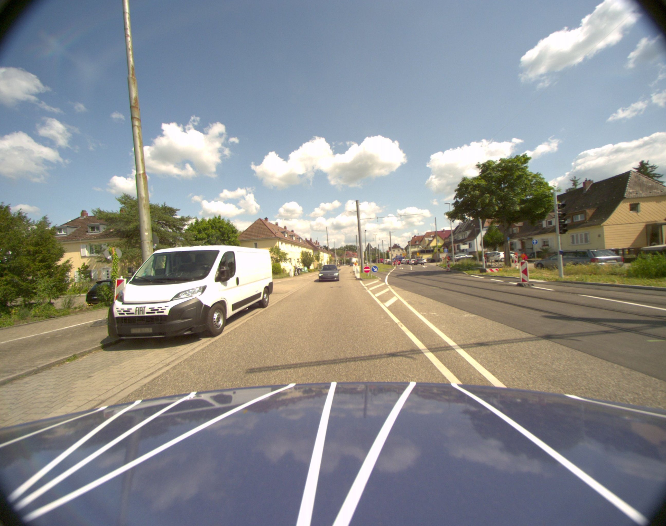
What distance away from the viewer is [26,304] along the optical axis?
8913 millimetres

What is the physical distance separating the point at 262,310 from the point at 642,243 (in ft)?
130

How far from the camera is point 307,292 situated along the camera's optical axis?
14.0 m

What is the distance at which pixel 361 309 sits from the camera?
8588 mm

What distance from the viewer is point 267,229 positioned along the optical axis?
133 feet

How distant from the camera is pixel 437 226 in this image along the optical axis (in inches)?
2451

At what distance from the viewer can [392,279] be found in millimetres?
22492

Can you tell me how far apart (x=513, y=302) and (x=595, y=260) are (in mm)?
10052

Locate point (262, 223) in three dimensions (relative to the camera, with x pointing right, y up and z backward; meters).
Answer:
(-12.76, 7.50, -41.32)

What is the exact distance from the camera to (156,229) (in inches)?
1032

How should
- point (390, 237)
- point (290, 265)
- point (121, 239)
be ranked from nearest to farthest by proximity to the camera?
point (121, 239) → point (290, 265) → point (390, 237)

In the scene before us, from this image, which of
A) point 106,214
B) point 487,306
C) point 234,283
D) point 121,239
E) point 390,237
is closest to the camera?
point 234,283

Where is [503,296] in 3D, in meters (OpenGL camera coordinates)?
(7.19, -1.32, -9.95)

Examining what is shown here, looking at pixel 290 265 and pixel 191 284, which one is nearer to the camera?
pixel 191 284

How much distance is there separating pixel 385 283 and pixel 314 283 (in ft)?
19.9

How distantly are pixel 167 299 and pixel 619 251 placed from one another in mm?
36790

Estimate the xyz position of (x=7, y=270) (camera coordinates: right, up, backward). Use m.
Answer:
(-11.83, -0.19, -8.48)

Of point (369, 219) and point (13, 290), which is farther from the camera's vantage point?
point (369, 219)

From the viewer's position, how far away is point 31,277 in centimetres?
892

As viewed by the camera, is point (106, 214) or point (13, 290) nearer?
point (13, 290)

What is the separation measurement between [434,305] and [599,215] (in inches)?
1318

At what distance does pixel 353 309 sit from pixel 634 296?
10.1m

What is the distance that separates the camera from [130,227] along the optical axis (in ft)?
79.4
